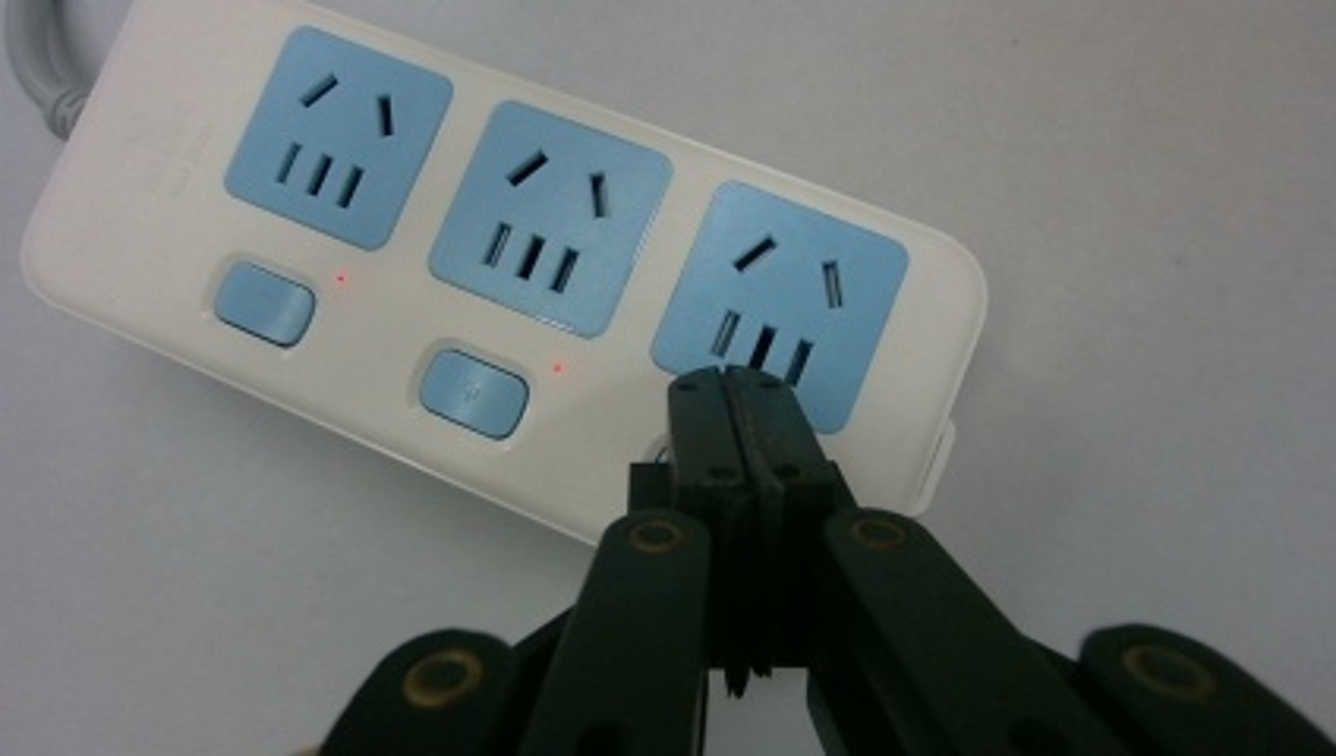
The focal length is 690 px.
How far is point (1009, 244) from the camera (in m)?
0.143
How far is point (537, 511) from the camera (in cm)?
11.4
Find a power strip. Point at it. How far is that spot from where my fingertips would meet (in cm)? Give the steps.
Where the fingertips would meet: at (726, 423), depth ≈ 11.4 cm
Power strip: at (430, 250), depth ≈ 11.9 cm
Forward = object depth - fingertip depth = 11.9 - 11.4 = 0.5 cm
Right of the fingertips ≈ -5.1 cm
Down from the fingertips ≈ -3.0 cm
Distance = sqrt(forward^2 + right^2 + down^2) = sqrt(0.5^2 + (-5.1)^2 + (-3.0)^2) = 5.9 cm
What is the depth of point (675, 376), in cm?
11.4
